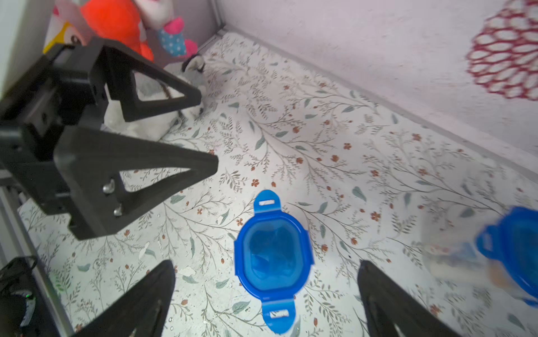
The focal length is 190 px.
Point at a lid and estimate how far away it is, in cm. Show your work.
Pixel: (273, 248)
Edge pixels: (234, 248), (308, 273)
Apparent size = sqrt((308 - 234)^2 + (273 - 248)^2) = 78 px
Real size ≈ 8.5 cm
Depth = focal length * real size / apparent size = 190 * 8.5 / 78 = 20.7 cm
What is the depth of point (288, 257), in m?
0.215
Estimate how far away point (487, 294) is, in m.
0.289
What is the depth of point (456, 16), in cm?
30.7
